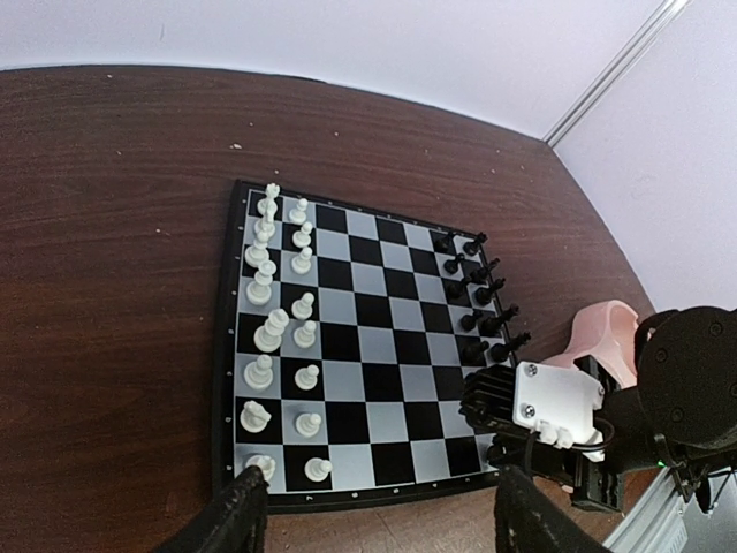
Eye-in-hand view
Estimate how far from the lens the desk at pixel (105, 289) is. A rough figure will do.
10 inches
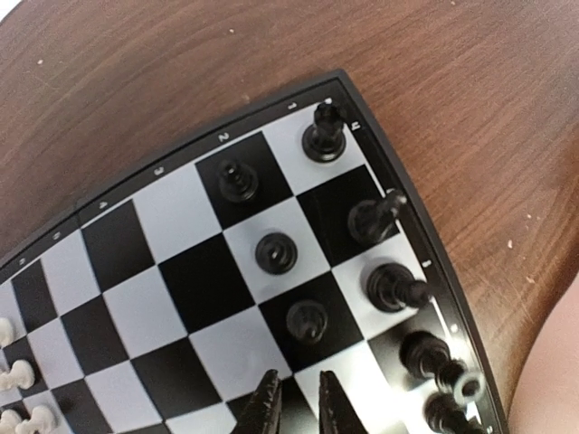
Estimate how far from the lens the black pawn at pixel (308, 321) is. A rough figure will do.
4 inches
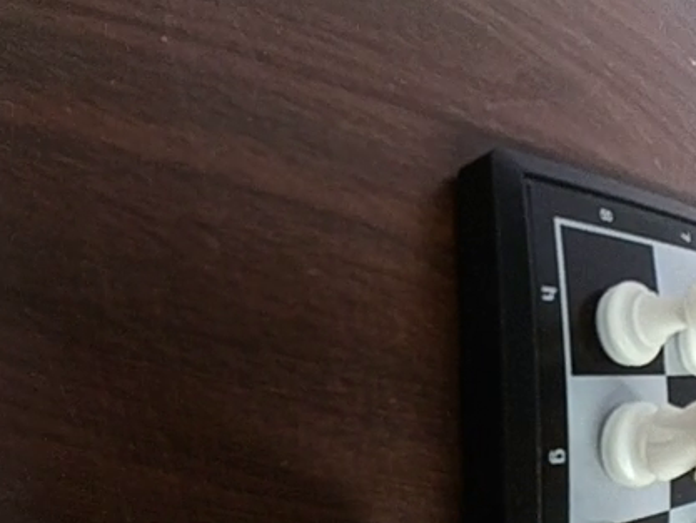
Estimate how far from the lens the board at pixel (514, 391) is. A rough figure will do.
4 inches
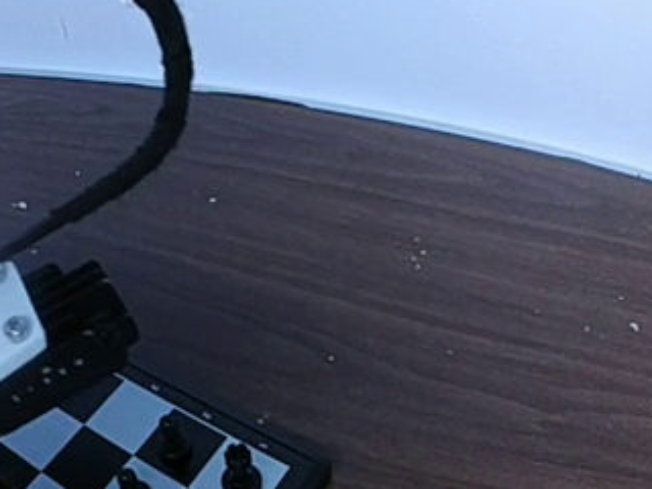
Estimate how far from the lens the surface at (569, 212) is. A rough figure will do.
18 inches
